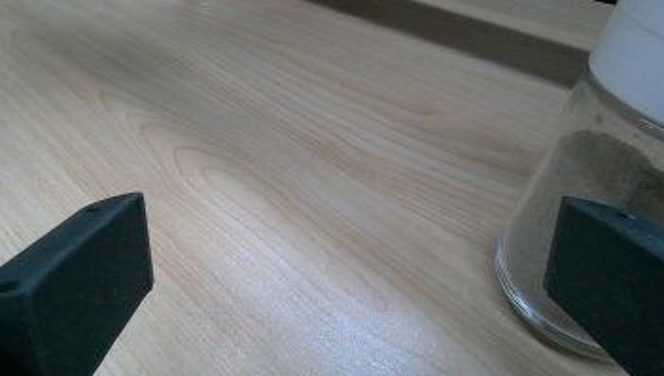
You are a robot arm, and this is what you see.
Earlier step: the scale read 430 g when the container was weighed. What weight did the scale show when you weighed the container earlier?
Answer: The scale showed 430 g.
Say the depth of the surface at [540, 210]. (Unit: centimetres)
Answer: around 18.1 centimetres
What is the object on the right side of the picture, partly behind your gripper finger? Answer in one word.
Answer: Jar
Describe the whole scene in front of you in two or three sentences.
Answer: A light wood-grain surface fills most of the view, with light reflecting off it near the bottom. A clear glass jar with a white top and brownish-grey powder inside stands at the right, partly cut off by the edge of the picture. Two dark gripper fingers reach in from the lower left and lower right.
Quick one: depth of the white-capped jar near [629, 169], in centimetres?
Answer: around 14.1 centimetres
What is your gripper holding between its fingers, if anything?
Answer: Nothing, it's empty.
